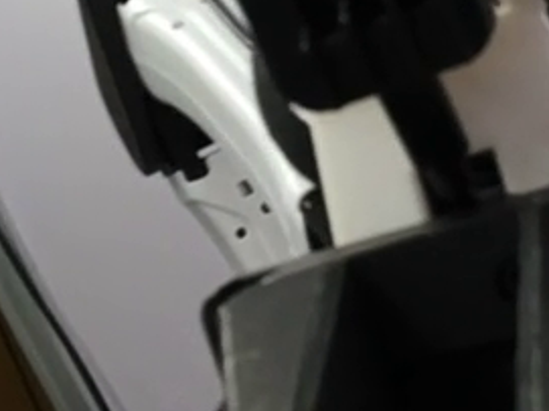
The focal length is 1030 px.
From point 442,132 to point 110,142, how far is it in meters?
0.64

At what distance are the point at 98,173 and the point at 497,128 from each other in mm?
648

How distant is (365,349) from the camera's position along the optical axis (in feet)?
0.52

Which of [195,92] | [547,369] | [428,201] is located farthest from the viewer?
[195,92]

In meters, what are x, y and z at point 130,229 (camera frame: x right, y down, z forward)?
(-0.111, 0.019, 0.803)

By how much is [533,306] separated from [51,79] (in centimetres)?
70.4

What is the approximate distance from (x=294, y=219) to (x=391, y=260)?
0.559 feet

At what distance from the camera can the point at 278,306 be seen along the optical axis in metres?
0.16

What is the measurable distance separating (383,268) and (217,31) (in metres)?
0.26

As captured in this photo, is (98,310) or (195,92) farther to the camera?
(98,310)

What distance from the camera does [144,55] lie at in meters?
0.45

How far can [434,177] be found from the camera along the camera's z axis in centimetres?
17.6

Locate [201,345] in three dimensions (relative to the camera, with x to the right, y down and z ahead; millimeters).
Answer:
(-57, 109, 808)

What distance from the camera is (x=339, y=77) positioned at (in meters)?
0.16

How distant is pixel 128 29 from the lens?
0.45 metres

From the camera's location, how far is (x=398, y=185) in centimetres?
17.7

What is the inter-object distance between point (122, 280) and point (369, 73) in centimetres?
67.4

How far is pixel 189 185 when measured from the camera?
0.51 m

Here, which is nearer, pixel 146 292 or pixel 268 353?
pixel 268 353

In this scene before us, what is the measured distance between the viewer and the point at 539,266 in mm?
135

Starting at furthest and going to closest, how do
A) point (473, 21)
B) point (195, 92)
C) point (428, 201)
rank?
1. point (195, 92)
2. point (428, 201)
3. point (473, 21)

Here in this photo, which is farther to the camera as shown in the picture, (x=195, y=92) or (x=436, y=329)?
(x=195, y=92)

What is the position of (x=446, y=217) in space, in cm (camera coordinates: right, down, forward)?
(2.9, 0.2, 17.2)
